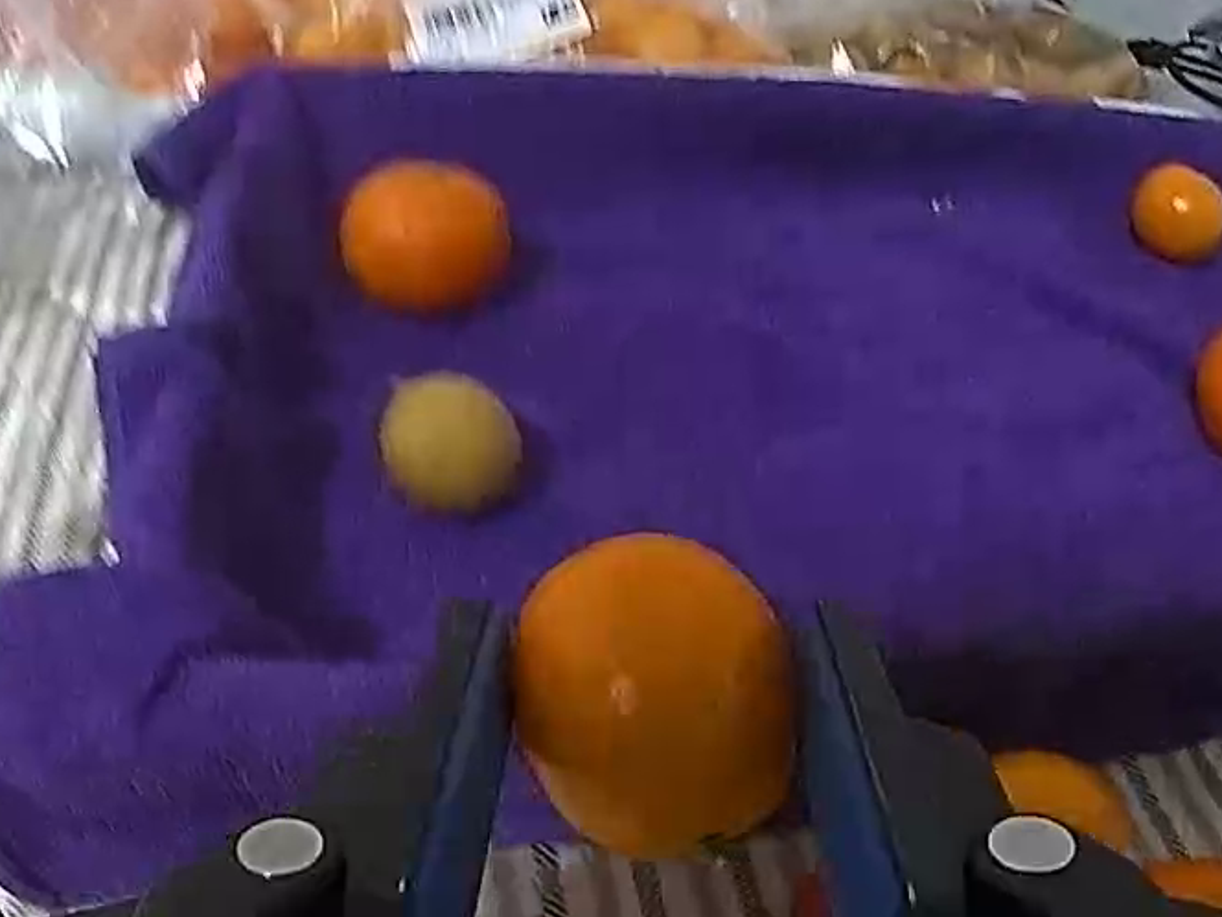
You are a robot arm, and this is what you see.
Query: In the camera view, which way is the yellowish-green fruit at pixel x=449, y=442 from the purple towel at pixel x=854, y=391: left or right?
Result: Left.
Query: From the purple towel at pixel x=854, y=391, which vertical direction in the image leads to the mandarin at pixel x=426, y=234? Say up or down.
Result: Up.
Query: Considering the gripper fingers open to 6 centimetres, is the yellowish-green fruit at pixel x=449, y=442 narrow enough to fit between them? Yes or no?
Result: Yes.
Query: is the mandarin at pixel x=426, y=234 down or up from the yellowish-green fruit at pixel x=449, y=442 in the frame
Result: Up.
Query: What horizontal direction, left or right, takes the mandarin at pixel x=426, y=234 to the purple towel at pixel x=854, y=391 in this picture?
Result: Right.
